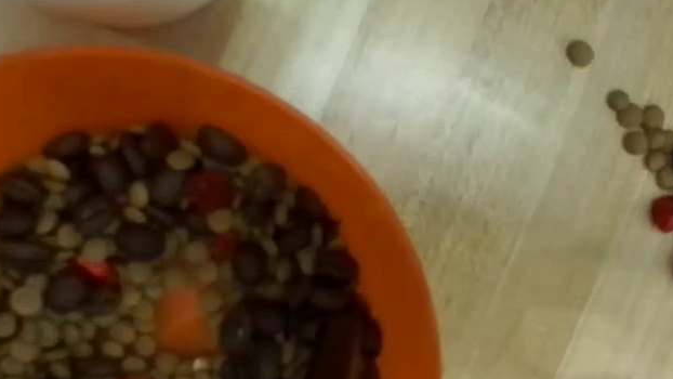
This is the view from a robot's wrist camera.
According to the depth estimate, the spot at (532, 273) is 192 mm from the camera.
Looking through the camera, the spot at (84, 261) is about 180 mm away.
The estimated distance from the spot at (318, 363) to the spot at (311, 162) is 44 mm.
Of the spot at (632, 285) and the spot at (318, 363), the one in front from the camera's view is the spot at (318, 363).
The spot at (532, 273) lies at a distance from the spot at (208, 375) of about 81 mm.
